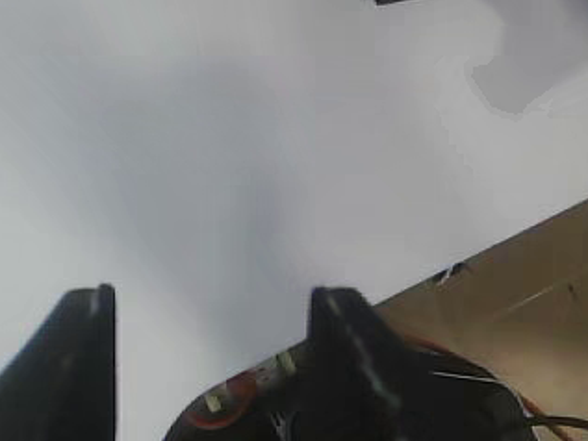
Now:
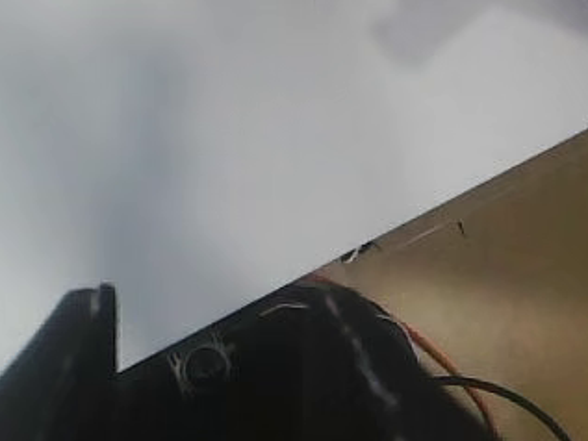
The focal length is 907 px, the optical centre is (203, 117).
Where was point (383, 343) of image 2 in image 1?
on the gripper
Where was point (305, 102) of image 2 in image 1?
[396, 132]
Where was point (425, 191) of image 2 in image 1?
[517, 215]
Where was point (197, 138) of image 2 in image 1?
[296, 166]
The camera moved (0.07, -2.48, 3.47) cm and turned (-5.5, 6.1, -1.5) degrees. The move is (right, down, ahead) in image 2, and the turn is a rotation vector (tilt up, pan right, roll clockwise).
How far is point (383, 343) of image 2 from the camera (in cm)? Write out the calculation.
Same point in image 1: it moves with the camera, so can't triangulate
Estimated depth: about 10.0 cm
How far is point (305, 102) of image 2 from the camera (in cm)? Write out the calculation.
Same point in image 1: (396, 132)
Lens distortion: small
Without the rotation = (396, 132) rotated by (5.5, -6.1, 1.5) degrees = (298, 49)
Parallax in y = 49 - 102 = -53 px
Pixels from centre = 49 - 117 = -68 px
Depth = (focal length * move down - pixels from centre * move ahead) / parallax = (907 * (-2.48) - (-68) * 3.47) / (-53) = (-2249.36 - (-235.96)) / (-53) = -2013.4 / (-53) = 38.0 cm
